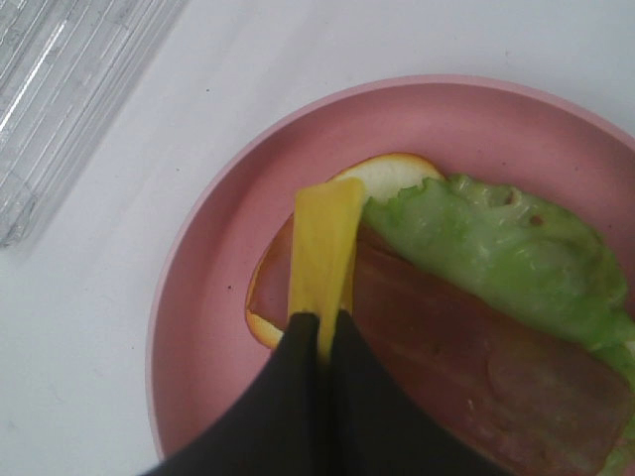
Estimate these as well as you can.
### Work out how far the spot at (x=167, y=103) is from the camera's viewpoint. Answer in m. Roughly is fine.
0.23 m.

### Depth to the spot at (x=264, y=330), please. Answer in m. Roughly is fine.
0.18 m.

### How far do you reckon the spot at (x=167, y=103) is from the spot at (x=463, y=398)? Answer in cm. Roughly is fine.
17 cm.

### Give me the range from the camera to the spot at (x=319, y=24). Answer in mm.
213 mm.

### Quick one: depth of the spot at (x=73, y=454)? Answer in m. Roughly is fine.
0.23 m.

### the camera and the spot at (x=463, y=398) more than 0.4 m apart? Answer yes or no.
No.

